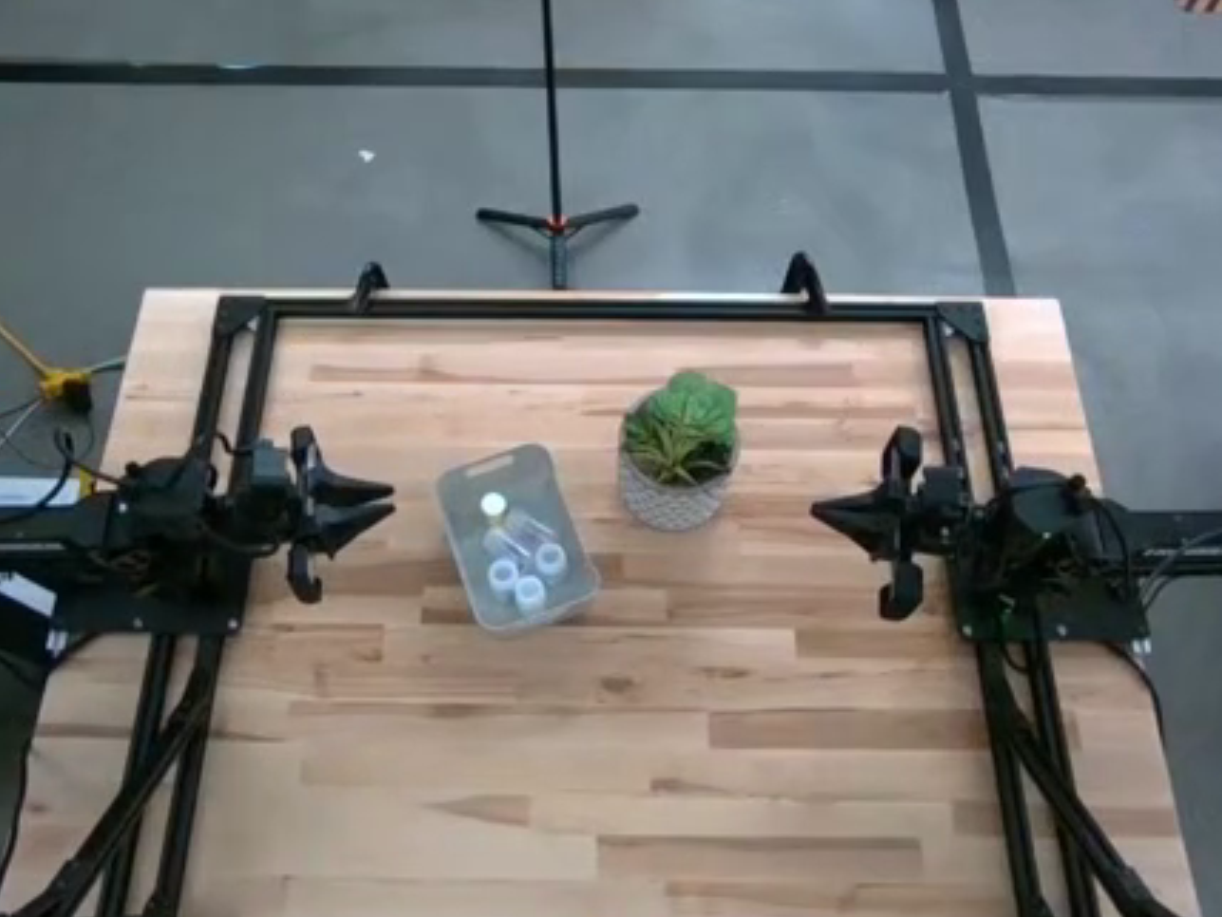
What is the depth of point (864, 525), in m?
0.87
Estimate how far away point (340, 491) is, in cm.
90.6
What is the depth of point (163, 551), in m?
0.91
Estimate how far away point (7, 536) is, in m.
0.85
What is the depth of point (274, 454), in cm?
83.8
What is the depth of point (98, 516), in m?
0.86
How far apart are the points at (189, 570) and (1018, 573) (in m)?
0.84
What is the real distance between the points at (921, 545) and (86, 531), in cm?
79.0
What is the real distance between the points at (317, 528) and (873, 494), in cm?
53.2
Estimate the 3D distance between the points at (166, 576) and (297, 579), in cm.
18.8
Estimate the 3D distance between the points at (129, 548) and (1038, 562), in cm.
87.7
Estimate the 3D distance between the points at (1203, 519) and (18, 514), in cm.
112.8
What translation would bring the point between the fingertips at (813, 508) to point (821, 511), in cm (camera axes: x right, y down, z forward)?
0.6, 0.2, -0.9
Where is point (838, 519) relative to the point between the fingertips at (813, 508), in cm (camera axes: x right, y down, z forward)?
2.2, 1.0, -1.3
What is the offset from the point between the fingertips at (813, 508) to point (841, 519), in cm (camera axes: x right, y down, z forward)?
2.4, 1.0, -1.6
